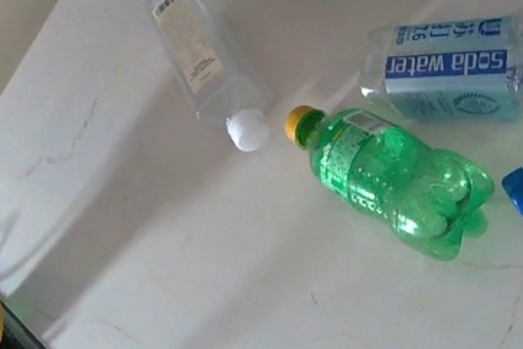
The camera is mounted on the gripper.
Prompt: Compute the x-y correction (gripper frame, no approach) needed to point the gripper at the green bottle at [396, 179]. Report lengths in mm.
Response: The gripper should go 71 mm right and 119 mm down.

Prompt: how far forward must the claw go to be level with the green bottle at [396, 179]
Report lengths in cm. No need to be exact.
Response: Around 21 cm to go.

